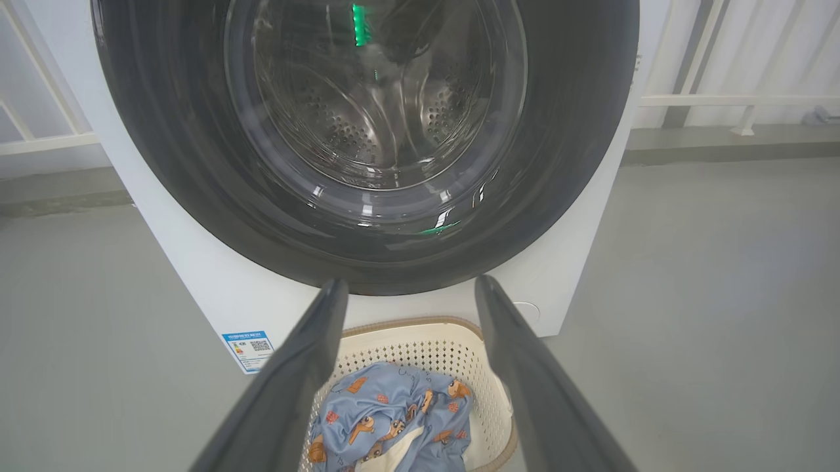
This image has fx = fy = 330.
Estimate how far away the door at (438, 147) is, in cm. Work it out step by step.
Physical size: about 46.9 cm
Endpoints: (137, 147), (605, 147)
Size in pixels = 605 - 137 = 468 px
Distance = focal length * physical size / size in pixels = 330 * 46.9 / 468 = 33.1 cm
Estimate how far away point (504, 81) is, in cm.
34.2
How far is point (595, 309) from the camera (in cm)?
67.3
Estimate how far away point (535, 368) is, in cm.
8.1
